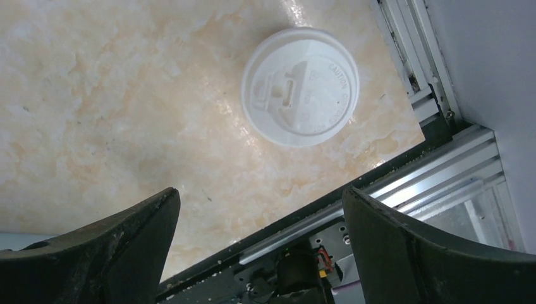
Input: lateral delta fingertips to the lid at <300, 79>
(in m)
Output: Looks like 0.027m to the right.
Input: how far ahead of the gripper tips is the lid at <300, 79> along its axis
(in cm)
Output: 8.3cm.
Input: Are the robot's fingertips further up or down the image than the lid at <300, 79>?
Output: In the image, the robot's fingertips appear further down.
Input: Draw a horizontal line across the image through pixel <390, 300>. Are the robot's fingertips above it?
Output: Yes.
